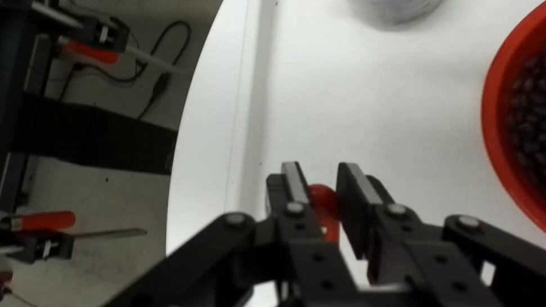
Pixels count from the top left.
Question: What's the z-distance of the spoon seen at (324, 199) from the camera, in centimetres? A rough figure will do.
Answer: The distance from the camera to the spoon seen at (324, 199) is 17 cm.

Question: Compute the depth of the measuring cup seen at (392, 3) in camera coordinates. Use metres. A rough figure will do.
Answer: From the viewpoint of this photo, the measuring cup seen at (392, 3) is 0.27 m away.

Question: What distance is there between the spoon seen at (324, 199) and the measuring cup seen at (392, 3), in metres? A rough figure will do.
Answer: The spoon seen at (324, 199) and the measuring cup seen at (392, 3) are 0.17 m apart.

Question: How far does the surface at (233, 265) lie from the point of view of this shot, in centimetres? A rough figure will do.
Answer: The distance from the camera to the surface at (233, 265) is 11 cm.

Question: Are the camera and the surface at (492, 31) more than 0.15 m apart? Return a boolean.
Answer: True

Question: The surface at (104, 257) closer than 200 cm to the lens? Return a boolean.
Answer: True

